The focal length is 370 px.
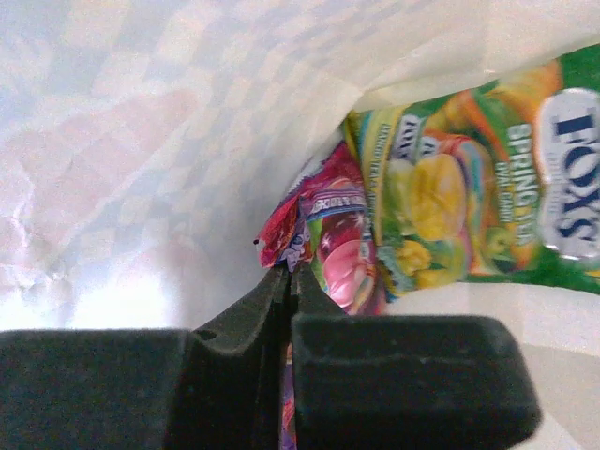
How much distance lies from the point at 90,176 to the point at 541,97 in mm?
208

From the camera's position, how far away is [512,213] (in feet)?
0.62

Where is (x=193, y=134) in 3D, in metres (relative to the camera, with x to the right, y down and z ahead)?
(-0.056, -0.043, 0.181)

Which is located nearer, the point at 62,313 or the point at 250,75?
the point at 62,313

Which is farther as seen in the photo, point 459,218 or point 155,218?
point 459,218

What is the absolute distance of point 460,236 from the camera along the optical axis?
198 millimetres

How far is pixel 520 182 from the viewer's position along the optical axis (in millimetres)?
182

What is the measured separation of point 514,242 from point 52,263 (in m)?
0.22

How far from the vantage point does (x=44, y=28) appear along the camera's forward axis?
0.480 ft

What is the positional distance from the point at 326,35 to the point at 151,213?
5.70 inches

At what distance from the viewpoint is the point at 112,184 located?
162 millimetres

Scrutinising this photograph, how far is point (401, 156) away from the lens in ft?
0.65

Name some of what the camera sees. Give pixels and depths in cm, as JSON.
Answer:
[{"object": "green packet", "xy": [469, 187], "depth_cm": 18.8}, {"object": "pink-red snack packet", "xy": [338, 246], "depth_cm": 17.9}]

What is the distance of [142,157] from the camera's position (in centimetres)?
16.8

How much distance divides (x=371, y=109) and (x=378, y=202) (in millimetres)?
73

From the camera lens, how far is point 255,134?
0.20 meters

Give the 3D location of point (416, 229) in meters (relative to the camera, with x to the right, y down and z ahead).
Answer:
(0.061, 0.004, 0.204)

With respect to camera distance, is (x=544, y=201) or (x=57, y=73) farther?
(x=544, y=201)
